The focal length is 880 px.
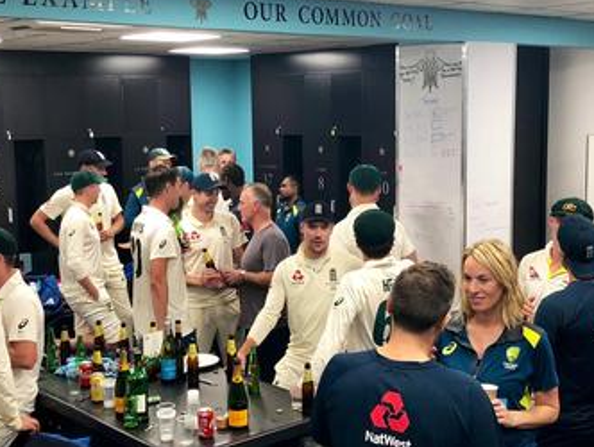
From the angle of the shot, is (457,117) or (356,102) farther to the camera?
(356,102)

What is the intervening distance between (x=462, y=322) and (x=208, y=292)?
265 centimetres

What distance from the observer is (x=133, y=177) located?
929 cm

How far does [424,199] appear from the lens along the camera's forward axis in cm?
770

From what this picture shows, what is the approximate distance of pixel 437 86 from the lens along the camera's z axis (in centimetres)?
745

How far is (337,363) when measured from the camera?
2284 mm

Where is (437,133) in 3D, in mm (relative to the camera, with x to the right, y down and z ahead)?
(1198, -769, 7509)

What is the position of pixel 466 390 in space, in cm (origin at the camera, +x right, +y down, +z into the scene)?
(40, 40, 210)

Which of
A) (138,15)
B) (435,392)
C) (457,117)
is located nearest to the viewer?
(435,392)

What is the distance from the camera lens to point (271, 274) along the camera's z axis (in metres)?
5.25

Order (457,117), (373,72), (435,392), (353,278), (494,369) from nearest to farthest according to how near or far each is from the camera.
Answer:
(435,392)
(494,369)
(353,278)
(457,117)
(373,72)

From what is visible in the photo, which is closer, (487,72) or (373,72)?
(487,72)

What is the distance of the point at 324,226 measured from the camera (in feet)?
14.4

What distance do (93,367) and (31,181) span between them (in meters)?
5.30

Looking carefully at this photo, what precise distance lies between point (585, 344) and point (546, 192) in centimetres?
608

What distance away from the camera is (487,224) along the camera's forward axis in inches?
299

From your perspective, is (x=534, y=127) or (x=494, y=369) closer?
(x=494, y=369)

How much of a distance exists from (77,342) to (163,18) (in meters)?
1.98

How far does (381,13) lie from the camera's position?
634cm

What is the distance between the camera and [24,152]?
8.77m

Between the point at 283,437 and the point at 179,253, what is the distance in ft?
6.41

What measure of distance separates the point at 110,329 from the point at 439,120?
3379 mm

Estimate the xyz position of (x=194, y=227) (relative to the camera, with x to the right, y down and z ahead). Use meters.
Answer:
(-0.64, 0.03, 5.45)
